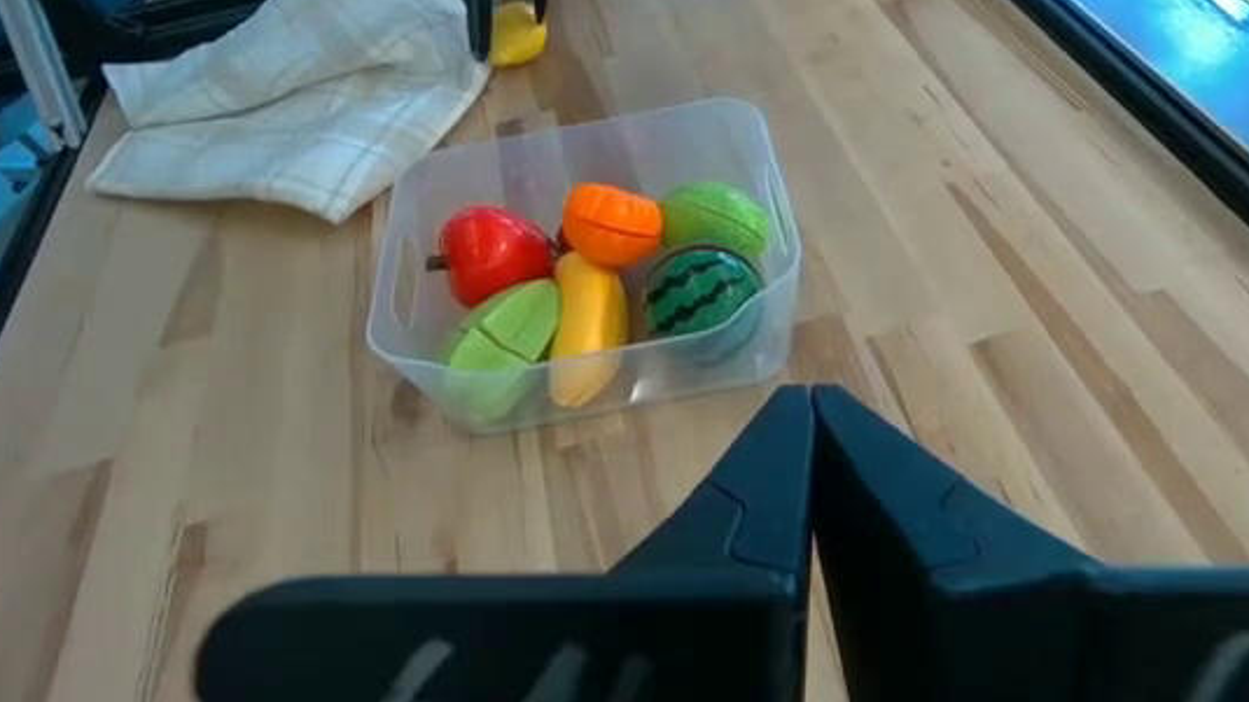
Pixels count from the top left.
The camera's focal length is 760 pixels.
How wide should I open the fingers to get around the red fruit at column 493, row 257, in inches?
2.2in
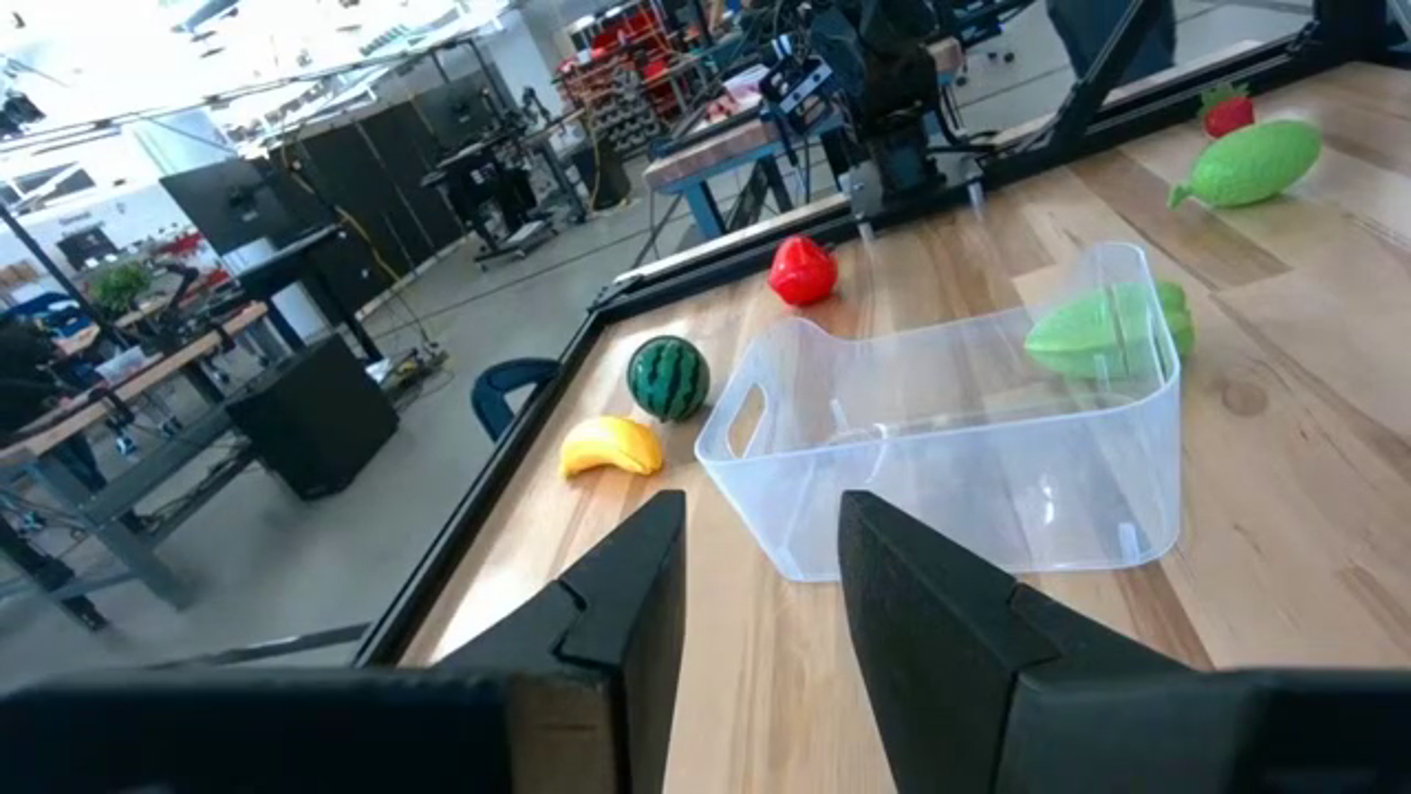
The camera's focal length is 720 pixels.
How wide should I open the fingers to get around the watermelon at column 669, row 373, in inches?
2.4in
